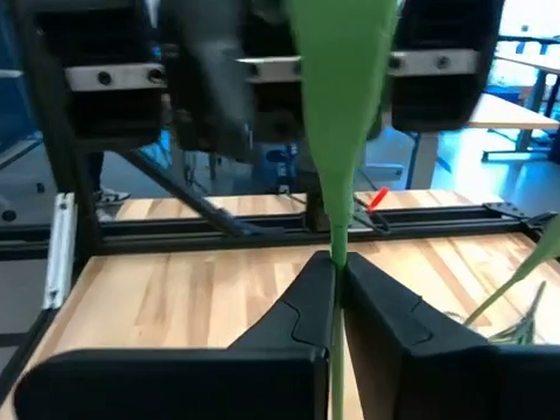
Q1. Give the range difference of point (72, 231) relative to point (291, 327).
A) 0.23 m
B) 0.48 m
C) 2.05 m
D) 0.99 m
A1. B

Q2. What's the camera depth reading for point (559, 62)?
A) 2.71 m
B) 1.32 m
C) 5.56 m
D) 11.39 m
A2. A

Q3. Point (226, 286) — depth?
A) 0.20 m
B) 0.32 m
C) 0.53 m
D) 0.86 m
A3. C

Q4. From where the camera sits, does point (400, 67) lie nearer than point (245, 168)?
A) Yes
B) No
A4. A

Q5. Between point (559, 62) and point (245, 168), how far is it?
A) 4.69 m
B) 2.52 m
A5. B

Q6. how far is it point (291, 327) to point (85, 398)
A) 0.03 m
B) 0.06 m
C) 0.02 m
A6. A

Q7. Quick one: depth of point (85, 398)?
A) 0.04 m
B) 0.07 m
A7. A

